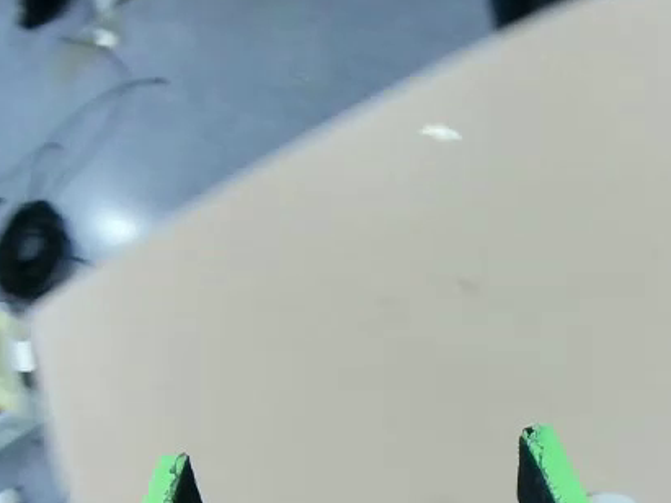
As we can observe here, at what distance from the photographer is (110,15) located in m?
2.475

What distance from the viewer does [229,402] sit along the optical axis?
17.29 inches

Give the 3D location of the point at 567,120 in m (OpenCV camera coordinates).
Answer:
(0.192, -0.115, 0.463)

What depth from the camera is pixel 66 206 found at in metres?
2.001

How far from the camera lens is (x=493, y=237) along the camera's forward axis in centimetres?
43.6

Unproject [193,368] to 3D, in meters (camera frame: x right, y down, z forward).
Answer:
(-0.116, 0.092, 0.462)

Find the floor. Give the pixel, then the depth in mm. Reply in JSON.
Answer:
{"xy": [271, 43], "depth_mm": 2042}

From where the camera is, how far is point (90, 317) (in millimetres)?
519

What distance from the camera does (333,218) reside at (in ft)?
1.595

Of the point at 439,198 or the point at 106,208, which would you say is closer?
the point at 439,198

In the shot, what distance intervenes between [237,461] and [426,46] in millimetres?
1669

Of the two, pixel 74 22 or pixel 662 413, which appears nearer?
pixel 662 413

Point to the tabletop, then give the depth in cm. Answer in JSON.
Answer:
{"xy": [516, 270], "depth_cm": 41.8}

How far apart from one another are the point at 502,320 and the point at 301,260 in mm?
169

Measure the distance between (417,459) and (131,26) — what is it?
2491mm

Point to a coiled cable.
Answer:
(23, 247)

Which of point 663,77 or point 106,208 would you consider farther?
point 106,208

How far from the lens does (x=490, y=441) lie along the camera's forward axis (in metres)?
0.368

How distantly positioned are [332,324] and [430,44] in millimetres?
1589

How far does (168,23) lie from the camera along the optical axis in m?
2.302
